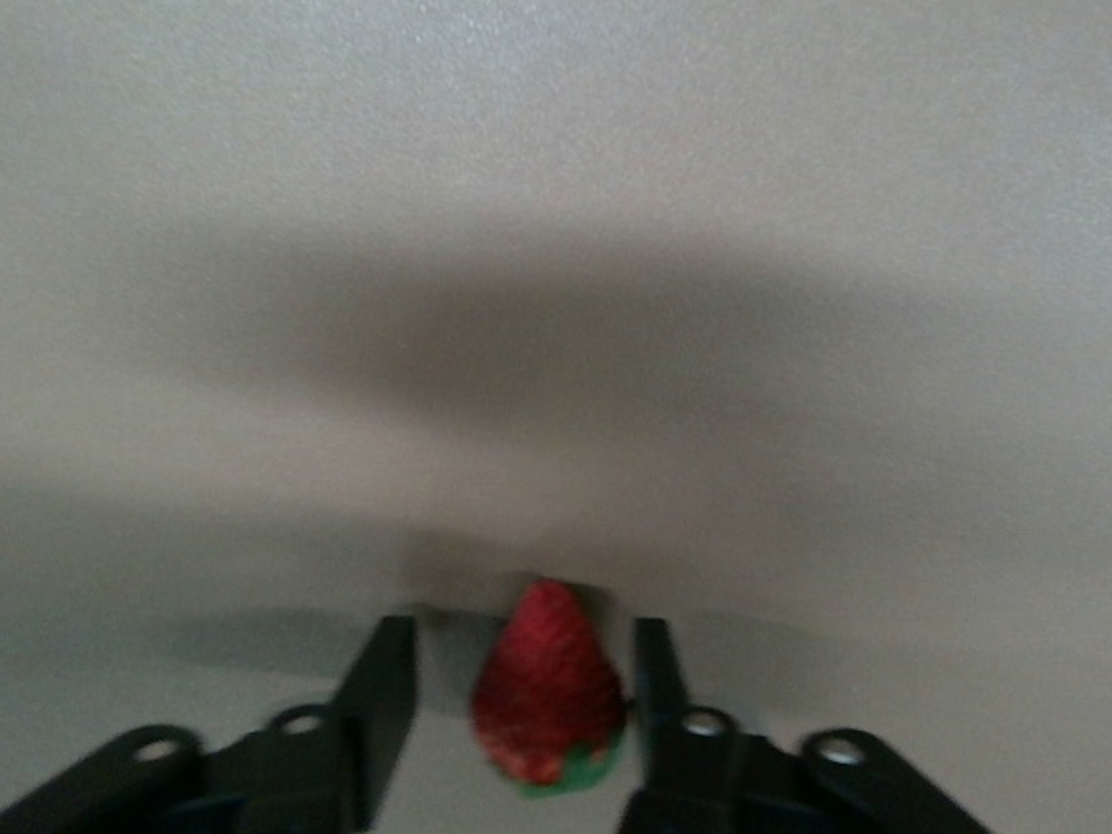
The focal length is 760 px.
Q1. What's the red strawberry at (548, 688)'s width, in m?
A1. 0.029 meters.

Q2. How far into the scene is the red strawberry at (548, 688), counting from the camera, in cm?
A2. 13.9 centimeters.

